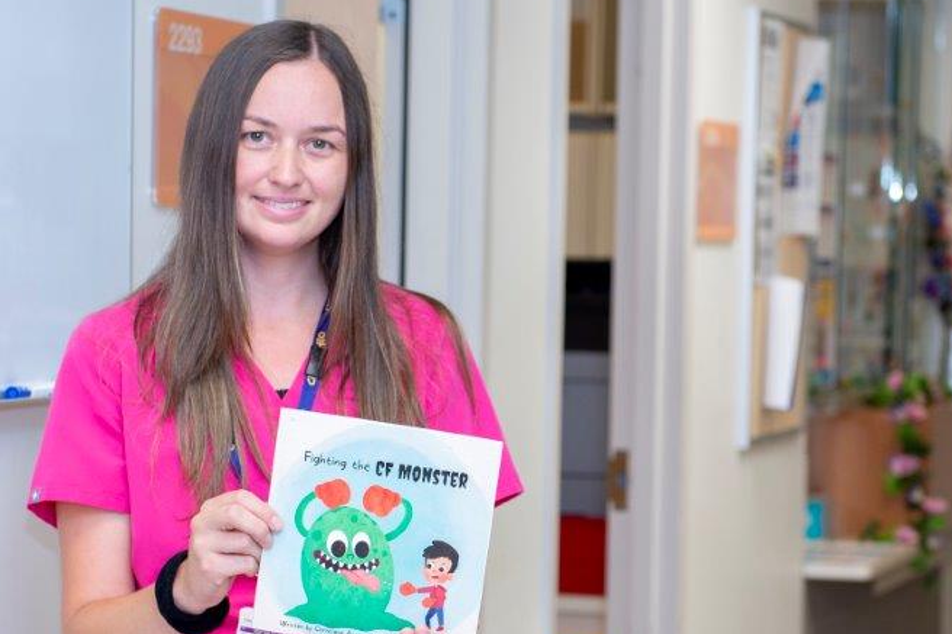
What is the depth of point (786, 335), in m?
5.109
